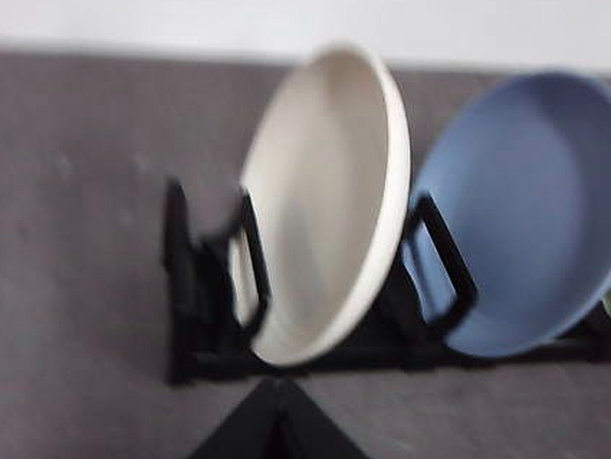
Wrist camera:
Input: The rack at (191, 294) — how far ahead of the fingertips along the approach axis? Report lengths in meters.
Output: About 0.29 meters along the axis.
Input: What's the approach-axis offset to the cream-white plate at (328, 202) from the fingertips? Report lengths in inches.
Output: 12 inches or so.
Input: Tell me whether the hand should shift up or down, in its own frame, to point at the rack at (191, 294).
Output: It's down in the gripper's frame.
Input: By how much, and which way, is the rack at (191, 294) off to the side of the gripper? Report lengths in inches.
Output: 2 inches left, approximately.
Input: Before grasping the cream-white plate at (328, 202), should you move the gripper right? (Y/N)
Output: Y
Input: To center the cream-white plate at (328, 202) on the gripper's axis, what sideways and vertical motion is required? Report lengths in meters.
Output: It's 0.03 meters right and 0.04 meters down.
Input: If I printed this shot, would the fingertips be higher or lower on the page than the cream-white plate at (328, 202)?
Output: In the shot, the fingertips appear lower than the cream-white plate at (328, 202).
